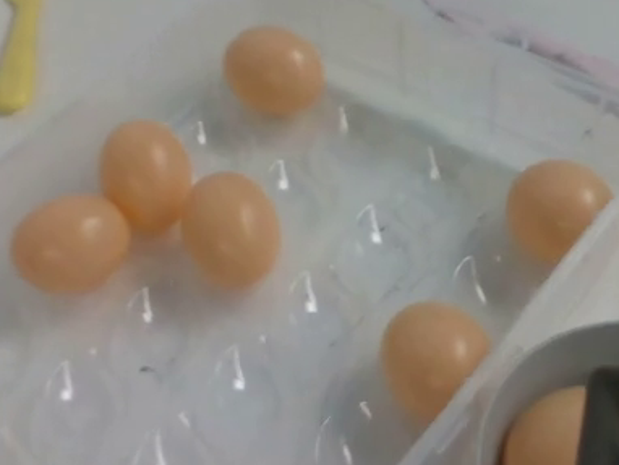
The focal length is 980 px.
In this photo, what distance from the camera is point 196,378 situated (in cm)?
41.7

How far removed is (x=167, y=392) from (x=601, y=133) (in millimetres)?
236

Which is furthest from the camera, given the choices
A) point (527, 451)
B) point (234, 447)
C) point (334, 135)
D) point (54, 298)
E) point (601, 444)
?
point (334, 135)

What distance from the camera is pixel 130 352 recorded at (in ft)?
1.409

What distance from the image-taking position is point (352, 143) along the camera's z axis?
51.0cm

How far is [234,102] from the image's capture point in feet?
1.777

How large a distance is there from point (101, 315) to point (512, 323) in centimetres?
18.2

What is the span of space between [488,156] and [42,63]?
0.280 metres

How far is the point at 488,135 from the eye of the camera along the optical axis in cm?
50.5

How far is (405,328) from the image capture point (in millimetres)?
377

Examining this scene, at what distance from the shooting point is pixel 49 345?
43.6 cm

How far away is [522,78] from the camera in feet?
1.604

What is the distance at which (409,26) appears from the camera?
52.5 centimetres

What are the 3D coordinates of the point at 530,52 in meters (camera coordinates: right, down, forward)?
(0.123, -0.100, 0.551)

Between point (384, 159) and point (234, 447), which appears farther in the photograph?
point (384, 159)

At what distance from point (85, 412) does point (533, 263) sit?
8.07 inches

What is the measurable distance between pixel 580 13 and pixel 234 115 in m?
0.210

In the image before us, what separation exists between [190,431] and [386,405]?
8.0 centimetres

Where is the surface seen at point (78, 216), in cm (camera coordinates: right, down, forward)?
(-10.1, -0.7, 43.0)

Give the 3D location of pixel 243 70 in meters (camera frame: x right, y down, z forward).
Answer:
(-0.034, -0.084, 0.511)

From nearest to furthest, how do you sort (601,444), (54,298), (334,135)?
(601,444) → (54,298) → (334,135)

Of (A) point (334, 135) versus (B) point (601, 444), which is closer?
(B) point (601, 444)

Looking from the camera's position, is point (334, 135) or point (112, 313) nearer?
point (112, 313)
